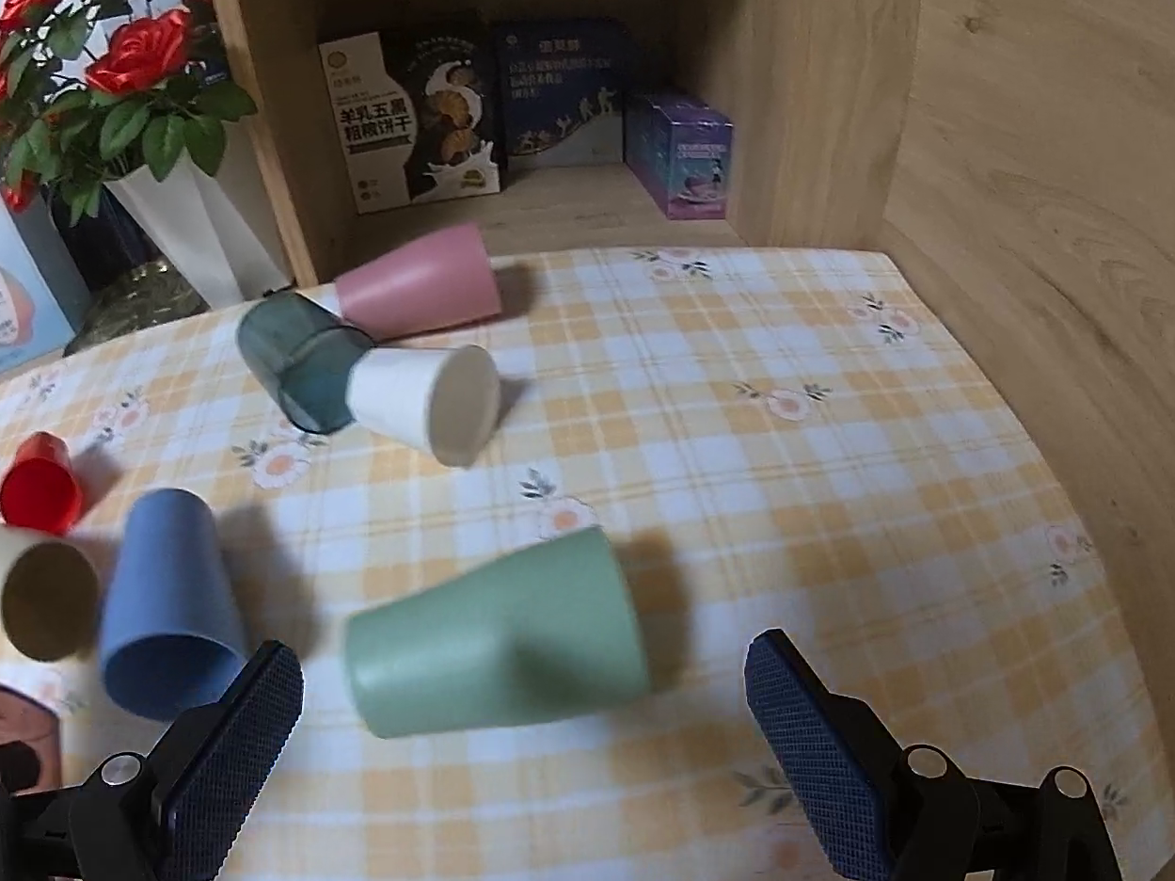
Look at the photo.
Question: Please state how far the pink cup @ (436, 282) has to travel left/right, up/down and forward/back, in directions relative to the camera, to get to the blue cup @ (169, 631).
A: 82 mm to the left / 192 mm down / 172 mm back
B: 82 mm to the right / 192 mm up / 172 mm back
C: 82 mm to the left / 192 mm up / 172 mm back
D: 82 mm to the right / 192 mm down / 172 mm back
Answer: A

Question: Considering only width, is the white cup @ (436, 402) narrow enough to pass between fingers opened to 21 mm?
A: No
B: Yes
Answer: A

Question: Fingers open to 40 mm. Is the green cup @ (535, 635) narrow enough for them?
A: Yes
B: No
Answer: B

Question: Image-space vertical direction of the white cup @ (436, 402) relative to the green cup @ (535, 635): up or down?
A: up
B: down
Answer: A

